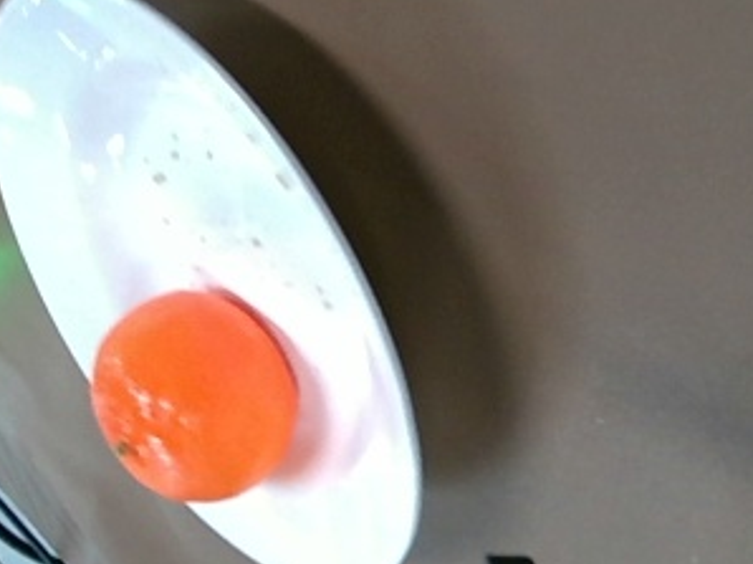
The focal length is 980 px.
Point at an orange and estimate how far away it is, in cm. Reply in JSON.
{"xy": [195, 393], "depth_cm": 30.8}
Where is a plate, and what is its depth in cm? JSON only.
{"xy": [145, 178], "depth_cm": 34.6}
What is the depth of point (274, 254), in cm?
30.0
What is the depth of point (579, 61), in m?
0.19
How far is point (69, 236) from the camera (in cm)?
38.5
